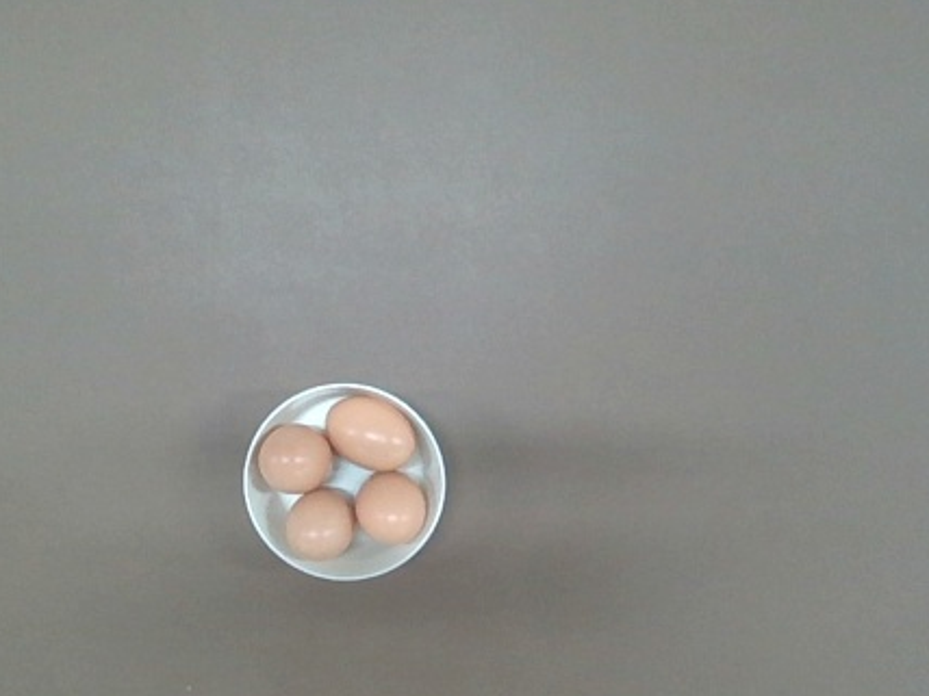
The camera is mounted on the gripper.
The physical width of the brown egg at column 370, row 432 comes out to 0.05m.
